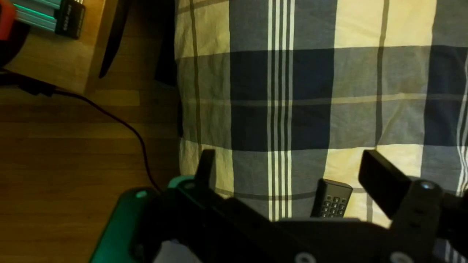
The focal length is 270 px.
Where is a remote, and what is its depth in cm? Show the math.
Position in the image: (333, 191)
Edge pixels: (315, 197), (347, 204)
Size in pixels = sqrt((347 - 315)^2 + (204 - 197)^2) = 33 px
Real size ≈ 5.1 cm
Depth = focal length * real size / size in pixels = 270 * 5.1 / 33 = 41.7 cm
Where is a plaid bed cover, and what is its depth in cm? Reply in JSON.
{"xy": [319, 79], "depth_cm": 40.5}
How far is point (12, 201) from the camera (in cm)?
111.2
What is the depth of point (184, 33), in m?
0.473
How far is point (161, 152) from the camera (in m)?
1.101
